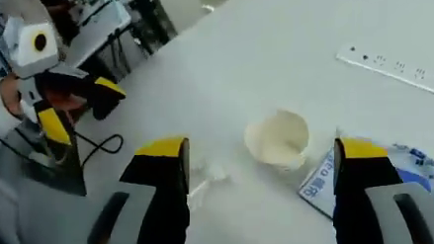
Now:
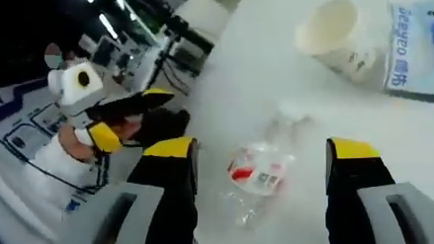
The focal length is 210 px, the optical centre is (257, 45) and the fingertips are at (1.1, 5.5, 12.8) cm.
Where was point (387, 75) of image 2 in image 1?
[304, 183]
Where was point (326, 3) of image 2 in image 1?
[284, 111]
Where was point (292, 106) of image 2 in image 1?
[218, 160]
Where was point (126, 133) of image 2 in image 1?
[66, 106]
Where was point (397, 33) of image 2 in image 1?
[329, 158]
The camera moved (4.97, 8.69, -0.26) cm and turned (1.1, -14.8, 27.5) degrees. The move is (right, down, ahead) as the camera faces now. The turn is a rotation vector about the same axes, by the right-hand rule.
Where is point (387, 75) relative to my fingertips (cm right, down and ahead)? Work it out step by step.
Match in image 1: (304, 183)
Lens distortion: too large to triangulate
Estimated depth ≈ 17.9 cm
Right of the camera ≈ 13.0 cm
Down from the camera ≈ 3.0 cm
Offset = (right, down, depth) - fingertips = (13.0, 3.0, 17.9) - (1.1, 5.5, 12.8) = (11.9, -2.5, 5.1) cm
Would closing now pinch that exact spot? no
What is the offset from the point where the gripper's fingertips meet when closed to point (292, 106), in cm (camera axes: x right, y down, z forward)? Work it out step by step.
Match in image 1: (218, 160)
Lens distortion: too large to triangulate
Estimated depth ≈ 27.7 cm
Right of the camera ≈ 4.9 cm
Down from the camera ≈ 8.5 cm
Offset = (right, down, depth) - fingertips = (4.9, 8.5, 27.7) - (1.1, 5.5, 12.8) = (3.8, 3.0, 14.9) cm
Would closing now pinch that exact spot? no
